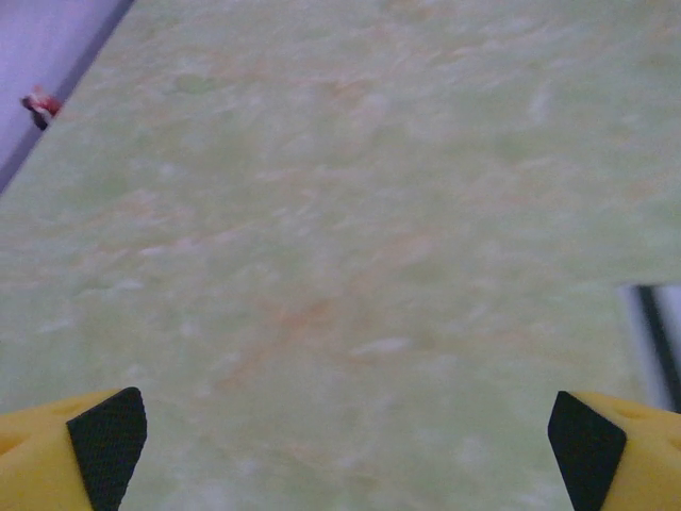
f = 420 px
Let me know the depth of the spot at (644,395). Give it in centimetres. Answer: Approx. 18.3 centimetres
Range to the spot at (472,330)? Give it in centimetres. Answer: Approx. 21.0 centimetres
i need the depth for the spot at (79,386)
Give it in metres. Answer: Approx. 0.226 metres
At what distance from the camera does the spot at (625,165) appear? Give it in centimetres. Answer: Approx. 24.8 centimetres
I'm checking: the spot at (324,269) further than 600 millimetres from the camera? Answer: No
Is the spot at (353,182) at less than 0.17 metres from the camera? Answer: No
